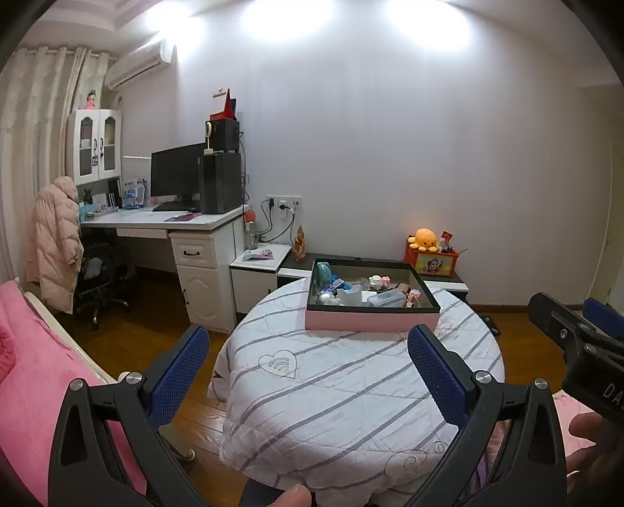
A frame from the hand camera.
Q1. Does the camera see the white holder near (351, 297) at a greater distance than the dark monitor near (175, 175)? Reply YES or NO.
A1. NO

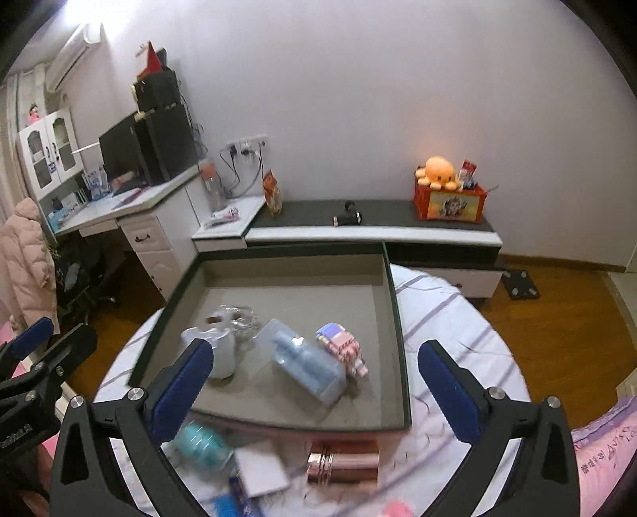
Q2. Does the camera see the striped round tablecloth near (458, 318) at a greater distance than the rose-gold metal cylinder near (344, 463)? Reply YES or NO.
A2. YES

